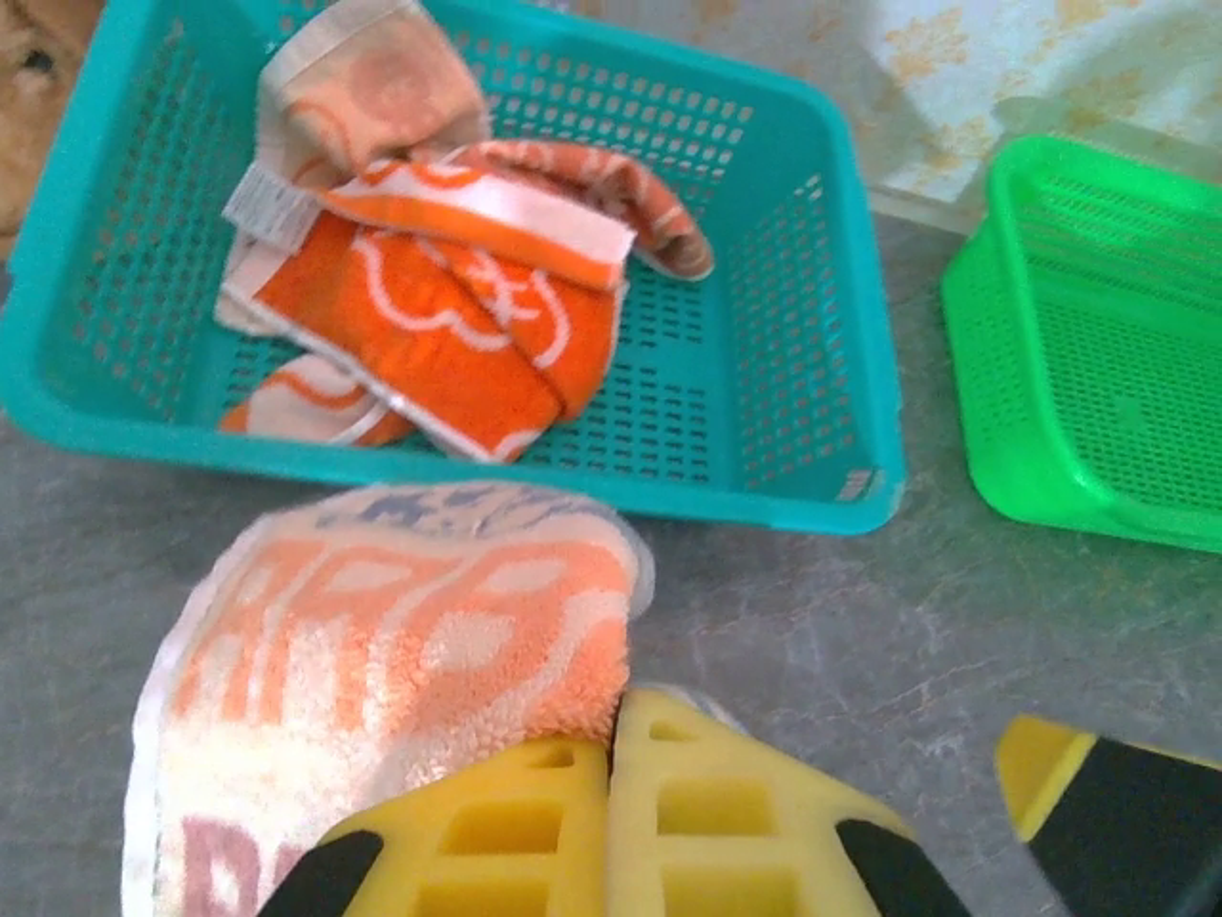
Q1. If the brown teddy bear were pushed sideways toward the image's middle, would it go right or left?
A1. right

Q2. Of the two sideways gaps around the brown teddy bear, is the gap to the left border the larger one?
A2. no

